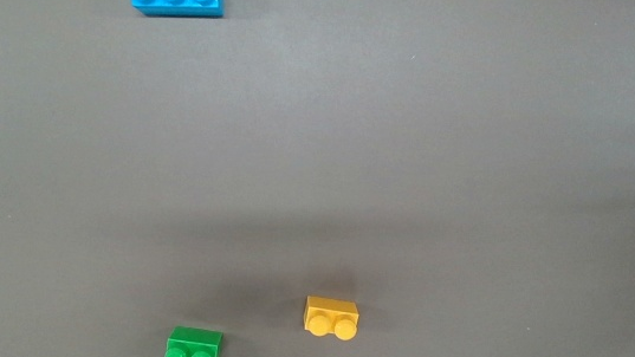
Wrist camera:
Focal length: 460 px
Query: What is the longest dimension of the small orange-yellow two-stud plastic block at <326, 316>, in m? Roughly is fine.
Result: around 0.06 meters
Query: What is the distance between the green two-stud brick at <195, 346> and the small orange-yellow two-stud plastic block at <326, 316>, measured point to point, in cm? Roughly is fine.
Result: around 17 centimeters
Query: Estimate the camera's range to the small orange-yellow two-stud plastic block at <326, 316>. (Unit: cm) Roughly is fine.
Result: around 56 centimeters
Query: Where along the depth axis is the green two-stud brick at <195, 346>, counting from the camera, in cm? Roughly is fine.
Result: around 56 centimeters
